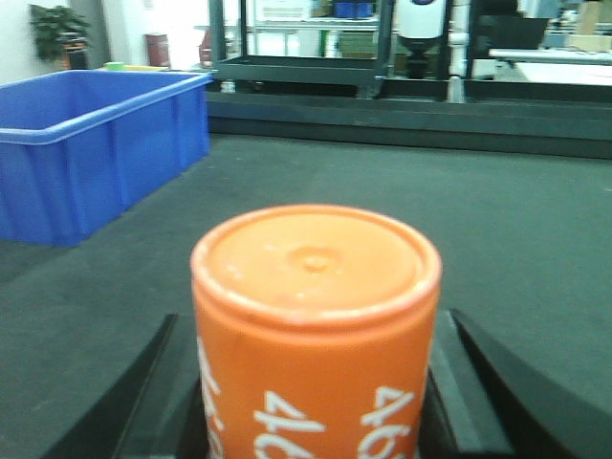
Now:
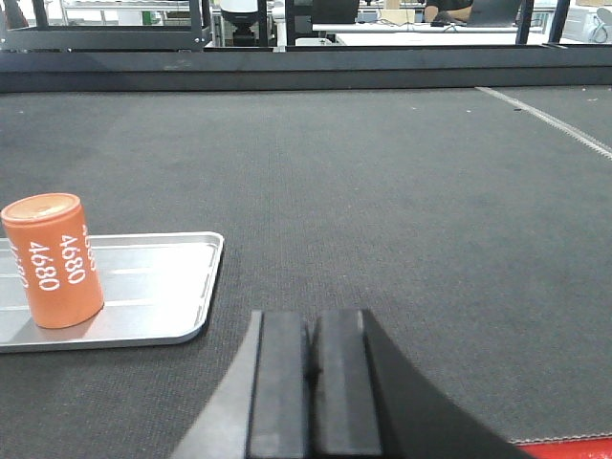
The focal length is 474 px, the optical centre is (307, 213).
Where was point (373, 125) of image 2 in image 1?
[562, 209]
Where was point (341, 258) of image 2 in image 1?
hidden
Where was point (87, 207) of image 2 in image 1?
hidden
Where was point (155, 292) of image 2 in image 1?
hidden
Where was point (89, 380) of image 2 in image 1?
out of view
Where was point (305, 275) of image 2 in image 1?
hidden
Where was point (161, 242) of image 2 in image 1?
hidden
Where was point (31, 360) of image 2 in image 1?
hidden
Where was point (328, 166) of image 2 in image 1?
[514, 261]
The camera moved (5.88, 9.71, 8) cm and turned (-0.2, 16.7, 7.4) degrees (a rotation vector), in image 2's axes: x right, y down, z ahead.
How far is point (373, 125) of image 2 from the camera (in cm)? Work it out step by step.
Match in image 1: (562, 209)
Lens distortion: small
Without the rotation = (562, 209) rotated by (0.2, -16.7, -7.4) degrees = (402, 187)
Disparity in y = 187 − 125 = 62 px
Pixels from centre = 187 − 213 = -26 px
Depth = (focal length × move down − pixels from centre × move ahead) / disparity = (474 × 9.71 − (-26) × 8) / 62 = (4602.54 − (-208)) / 62 = 4810.54 / 62 = 77.6 cm
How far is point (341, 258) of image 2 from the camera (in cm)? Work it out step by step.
Match in image 1: hidden, so can't triangulate
Depth ≈ 40.4 cm
